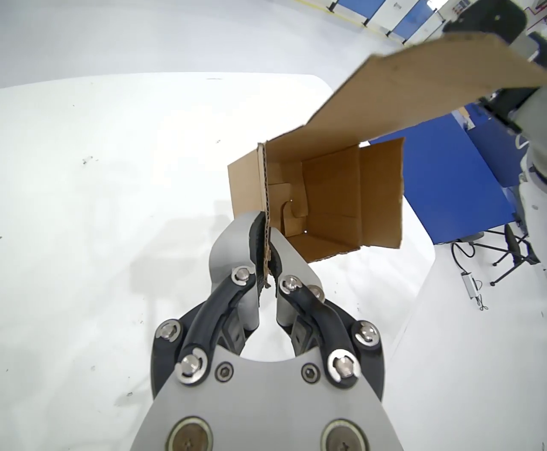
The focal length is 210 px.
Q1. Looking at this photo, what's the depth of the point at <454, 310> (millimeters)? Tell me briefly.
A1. Close to 1748 millimeters.

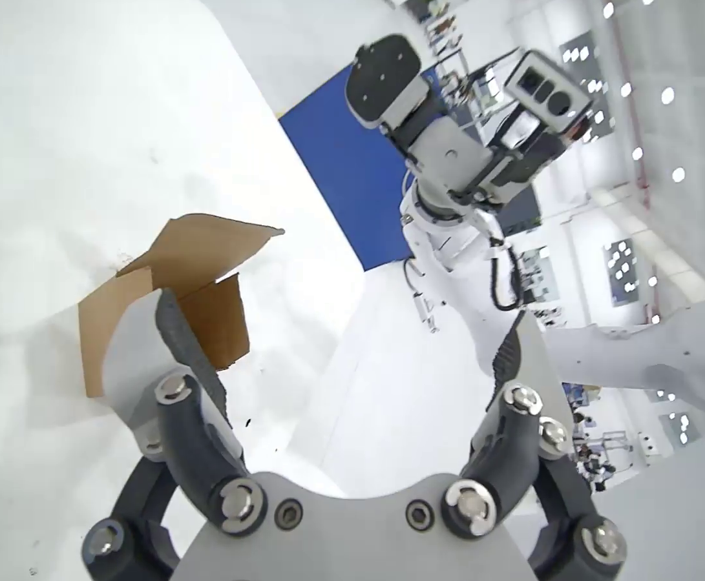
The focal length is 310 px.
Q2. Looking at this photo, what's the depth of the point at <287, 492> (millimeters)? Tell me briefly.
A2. Close to 61 millimeters.

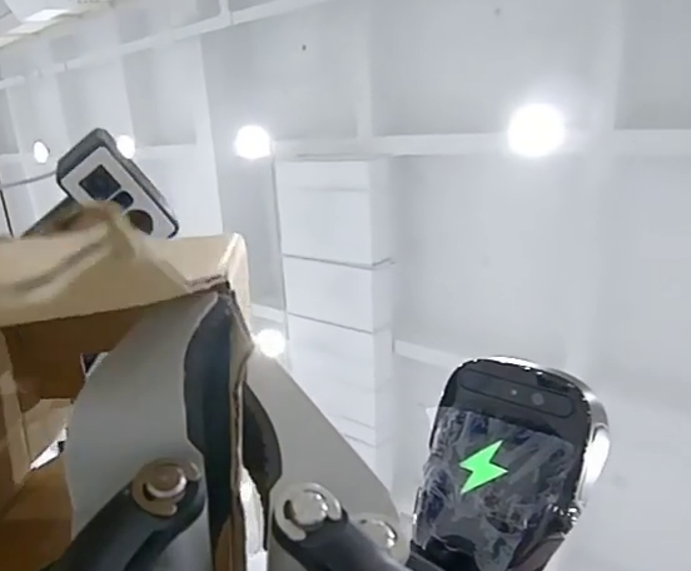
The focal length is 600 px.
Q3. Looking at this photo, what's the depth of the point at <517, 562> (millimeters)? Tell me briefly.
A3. Close to 569 millimeters.

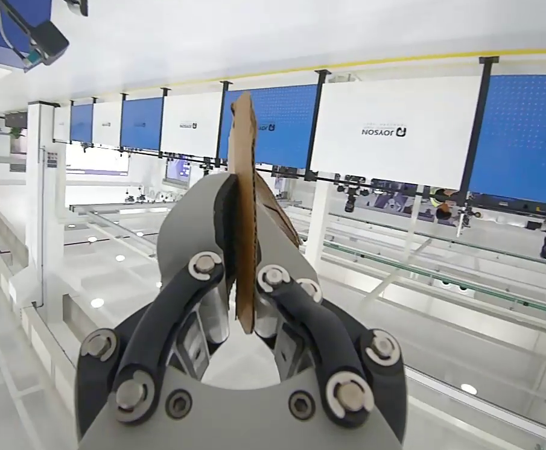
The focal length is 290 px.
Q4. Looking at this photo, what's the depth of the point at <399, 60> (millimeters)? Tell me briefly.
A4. Close to 2338 millimeters.

